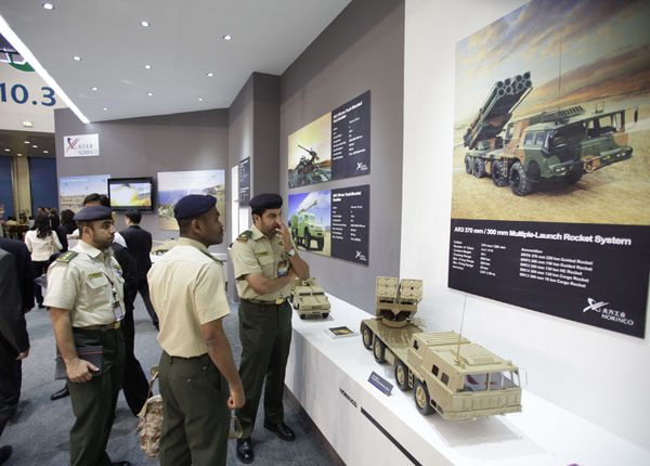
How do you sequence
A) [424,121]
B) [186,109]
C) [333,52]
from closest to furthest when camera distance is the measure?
[424,121] → [333,52] → [186,109]

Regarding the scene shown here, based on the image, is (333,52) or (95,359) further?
(333,52)

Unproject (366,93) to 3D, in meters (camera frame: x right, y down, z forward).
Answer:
(0.36, -1.20, 2.72)

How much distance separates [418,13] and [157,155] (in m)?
6.67

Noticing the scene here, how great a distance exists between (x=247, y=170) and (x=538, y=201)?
418 centimetres

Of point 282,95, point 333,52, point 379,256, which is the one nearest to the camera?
point 379,256

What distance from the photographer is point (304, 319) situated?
2752 mm

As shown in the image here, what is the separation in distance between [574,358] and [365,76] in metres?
2.46

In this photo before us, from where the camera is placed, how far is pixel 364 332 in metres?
2.12

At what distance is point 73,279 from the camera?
167 centimetres

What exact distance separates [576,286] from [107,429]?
2592mm

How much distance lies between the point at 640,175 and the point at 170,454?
231 centimetres

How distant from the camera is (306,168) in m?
3.75

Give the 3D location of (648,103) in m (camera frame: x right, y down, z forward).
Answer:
(1.15, -0.46, 1.12)

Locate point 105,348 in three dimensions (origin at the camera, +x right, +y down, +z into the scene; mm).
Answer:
(-1256, 661, 1811)

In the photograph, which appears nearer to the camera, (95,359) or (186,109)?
(95,359)

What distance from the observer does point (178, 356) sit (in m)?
1.44

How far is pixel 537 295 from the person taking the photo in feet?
4.85

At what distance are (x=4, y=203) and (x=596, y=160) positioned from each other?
20.4 m

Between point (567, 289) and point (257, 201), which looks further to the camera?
point (257, 201)

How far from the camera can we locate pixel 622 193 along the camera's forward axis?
121 cm

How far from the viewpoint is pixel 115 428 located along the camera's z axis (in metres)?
2.47

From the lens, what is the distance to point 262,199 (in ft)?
6.93
